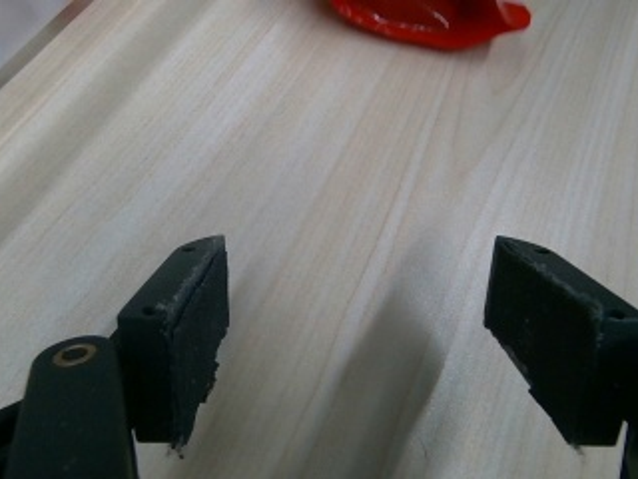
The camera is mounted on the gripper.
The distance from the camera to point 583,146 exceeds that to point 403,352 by 1.4in.
